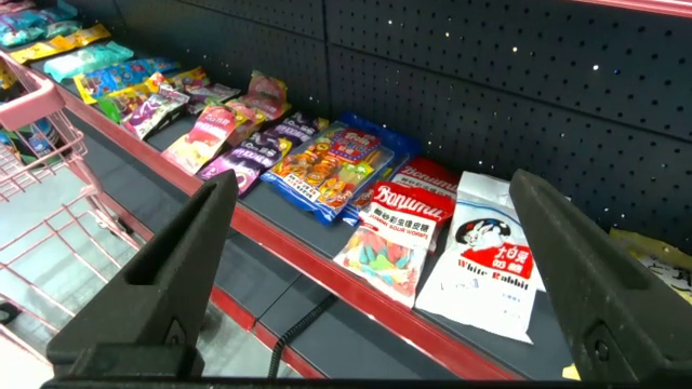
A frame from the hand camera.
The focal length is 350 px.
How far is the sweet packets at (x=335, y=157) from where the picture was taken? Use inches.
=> Roughly 25.0 in.
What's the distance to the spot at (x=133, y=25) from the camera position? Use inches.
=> Roughly 42.1 in.
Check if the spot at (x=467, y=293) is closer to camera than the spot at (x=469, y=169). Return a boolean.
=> True
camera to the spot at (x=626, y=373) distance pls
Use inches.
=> The camera is 2.8 in from the spot at (x=626, y=373).
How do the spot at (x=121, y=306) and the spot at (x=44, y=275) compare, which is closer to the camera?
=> The spot at (x=121, y=306) is closer to the camera.
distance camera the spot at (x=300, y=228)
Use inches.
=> 22.1 in from the camera.
